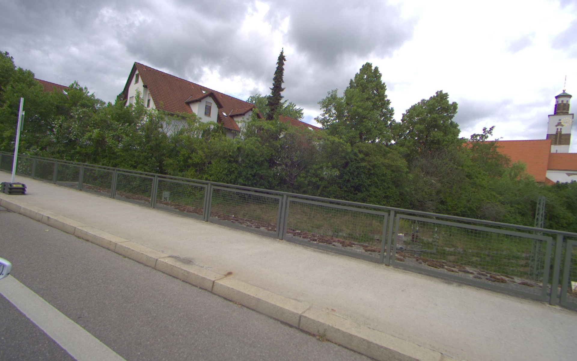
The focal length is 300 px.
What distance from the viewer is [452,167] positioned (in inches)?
1092

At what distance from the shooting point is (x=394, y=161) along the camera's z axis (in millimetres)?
24837

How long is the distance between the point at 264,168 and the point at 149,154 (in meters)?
7.73

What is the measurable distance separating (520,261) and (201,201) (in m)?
28.2

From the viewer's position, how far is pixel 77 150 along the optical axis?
20000 mm

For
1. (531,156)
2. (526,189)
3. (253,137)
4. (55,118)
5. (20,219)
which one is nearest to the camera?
(20,219)

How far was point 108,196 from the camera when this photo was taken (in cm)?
1111

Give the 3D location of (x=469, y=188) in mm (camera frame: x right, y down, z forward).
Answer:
(16443, 4, 27157)

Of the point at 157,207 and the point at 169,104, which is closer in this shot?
the point at 157,207

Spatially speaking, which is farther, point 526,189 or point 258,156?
point 526,189

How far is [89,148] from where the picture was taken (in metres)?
18.8

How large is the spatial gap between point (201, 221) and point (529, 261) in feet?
103

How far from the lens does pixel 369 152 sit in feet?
78.1

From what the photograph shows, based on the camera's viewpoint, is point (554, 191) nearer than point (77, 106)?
No

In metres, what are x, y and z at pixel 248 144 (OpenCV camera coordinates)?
(-2.80, -2.85, 20.19)

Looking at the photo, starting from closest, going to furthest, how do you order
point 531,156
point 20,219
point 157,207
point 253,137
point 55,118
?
point 20,219, point 157,207, point 55,118, point 253,137, point 531,156

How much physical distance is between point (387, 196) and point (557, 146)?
227ft

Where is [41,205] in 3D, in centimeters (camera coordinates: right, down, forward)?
(-685, 46, 819)

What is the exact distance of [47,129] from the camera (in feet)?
66.3

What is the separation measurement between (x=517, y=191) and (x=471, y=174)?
6.89 meters

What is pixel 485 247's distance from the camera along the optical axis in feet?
84.7

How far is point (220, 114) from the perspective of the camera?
3406 cm

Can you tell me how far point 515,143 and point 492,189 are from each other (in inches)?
1992
